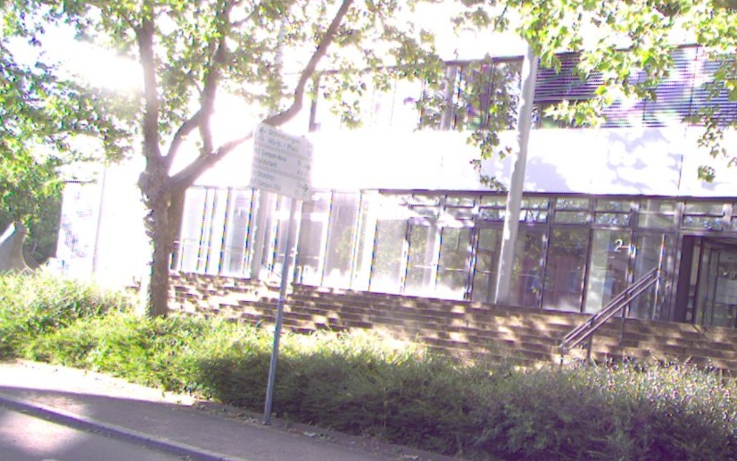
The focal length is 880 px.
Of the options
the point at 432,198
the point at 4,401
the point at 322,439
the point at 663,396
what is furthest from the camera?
the point at 432,198

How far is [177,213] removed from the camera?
14.9 metres

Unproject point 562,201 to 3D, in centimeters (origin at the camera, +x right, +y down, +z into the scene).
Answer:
(648, -95, 2910)

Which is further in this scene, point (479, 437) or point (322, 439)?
point (322, 439)

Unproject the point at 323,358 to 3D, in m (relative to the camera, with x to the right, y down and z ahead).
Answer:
(-0.57, 1.62, 11.67)

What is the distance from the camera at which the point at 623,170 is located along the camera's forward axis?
2262cm

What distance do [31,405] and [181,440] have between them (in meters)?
2.52

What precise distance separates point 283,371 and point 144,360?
7.73 ft

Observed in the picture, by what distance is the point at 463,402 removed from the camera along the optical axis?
10058 mm

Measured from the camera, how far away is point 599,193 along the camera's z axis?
23.0 metres

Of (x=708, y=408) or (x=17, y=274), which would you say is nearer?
(x=708, y=408)

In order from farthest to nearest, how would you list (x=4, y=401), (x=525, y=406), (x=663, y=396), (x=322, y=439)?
(x=4, y=401) → (x=322, y=439) → (x=525, y=406) → (x=663, y=396)

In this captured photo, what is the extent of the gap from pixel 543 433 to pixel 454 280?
21957 millimetres

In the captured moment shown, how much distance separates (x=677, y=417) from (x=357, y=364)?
194 inches

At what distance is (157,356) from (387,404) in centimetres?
423

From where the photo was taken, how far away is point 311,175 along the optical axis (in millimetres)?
11564

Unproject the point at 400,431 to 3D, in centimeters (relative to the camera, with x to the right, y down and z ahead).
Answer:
(37, 226, 1026)

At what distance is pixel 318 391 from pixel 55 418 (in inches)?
120

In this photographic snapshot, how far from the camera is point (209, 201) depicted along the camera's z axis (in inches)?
1388

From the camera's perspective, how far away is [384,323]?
2013 cm

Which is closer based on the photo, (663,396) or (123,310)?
(663,396)

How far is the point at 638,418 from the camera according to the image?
327 inches

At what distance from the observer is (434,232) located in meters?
31.5
